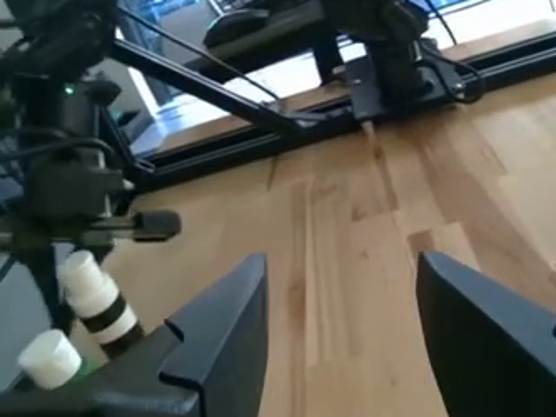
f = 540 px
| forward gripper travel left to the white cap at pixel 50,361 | 14.8 cm |
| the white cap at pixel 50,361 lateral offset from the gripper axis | 15.1 cm to the left |
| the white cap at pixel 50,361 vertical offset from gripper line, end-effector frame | 14.6 cm down |
